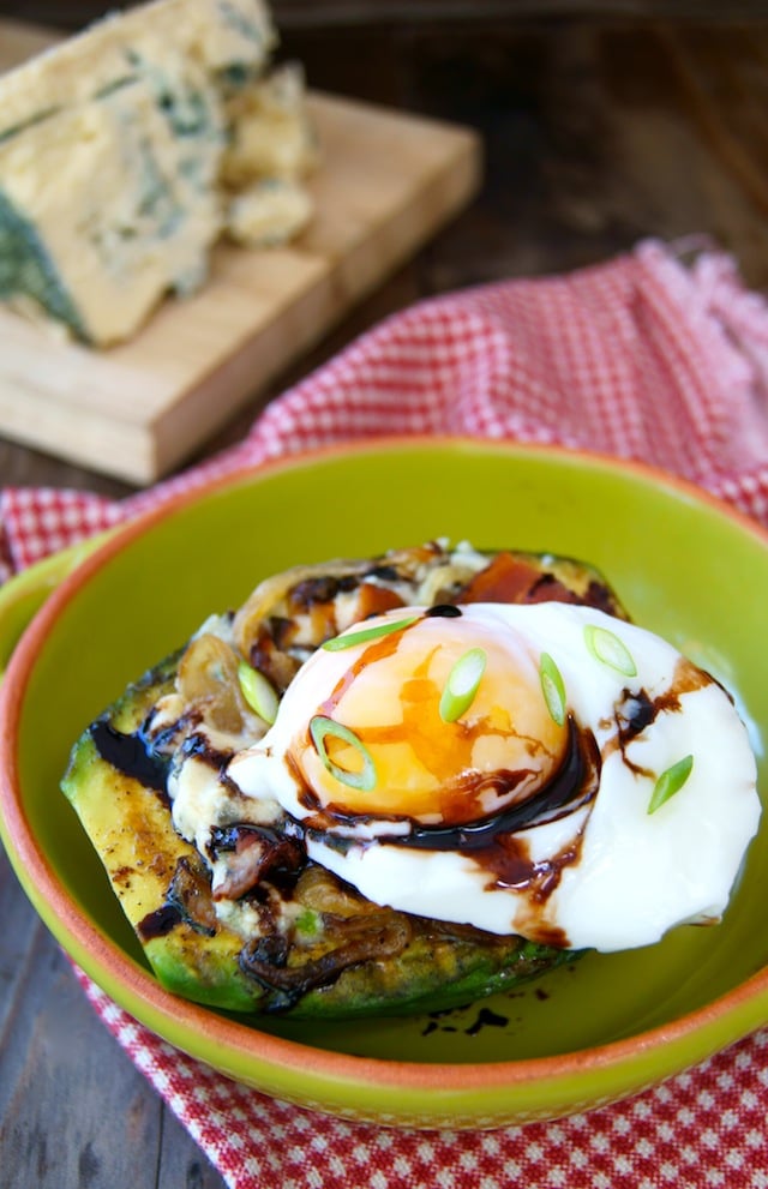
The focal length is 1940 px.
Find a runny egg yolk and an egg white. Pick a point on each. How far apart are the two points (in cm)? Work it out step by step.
Runny egg yolk: at (429, 724), depth: about 29.9 cm
Egg white: at (599, 833), depth: about 30.0 cm
Offset across the image: about 3.1 cm
Depth offset = 30.0 - 29.9 = 0.1 cm
Distance = sqrt(offset across the image^2 + depth offset^2) = sqrt(3.1^2 + 0.1^2) = 3.1 cm
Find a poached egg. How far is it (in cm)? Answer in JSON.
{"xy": [515, 772], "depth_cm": 30.0}
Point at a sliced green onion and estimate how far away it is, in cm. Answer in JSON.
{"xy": [366, 635], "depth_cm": 31.3}
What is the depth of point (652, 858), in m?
0.297
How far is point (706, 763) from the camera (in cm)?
30.8
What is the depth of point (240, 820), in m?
0.309
